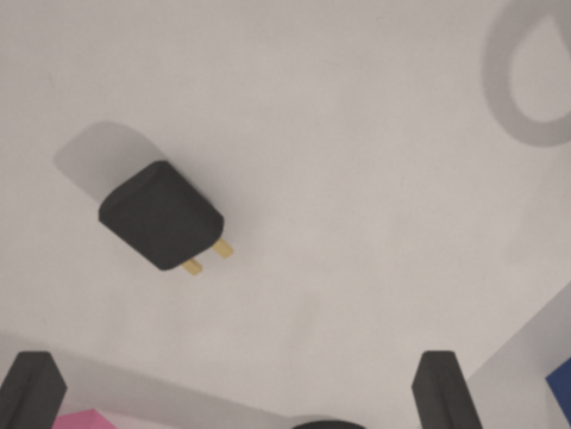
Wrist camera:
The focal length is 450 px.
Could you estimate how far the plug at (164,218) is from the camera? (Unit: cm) 21.1 cm.
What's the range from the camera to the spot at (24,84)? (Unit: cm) 19.5 cm.
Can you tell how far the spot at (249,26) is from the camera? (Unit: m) 0.183 m.
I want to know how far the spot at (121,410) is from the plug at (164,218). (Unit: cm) 23.2 cm.
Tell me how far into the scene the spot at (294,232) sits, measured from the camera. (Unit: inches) 9.9 in.
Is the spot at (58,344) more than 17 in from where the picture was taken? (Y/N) N.
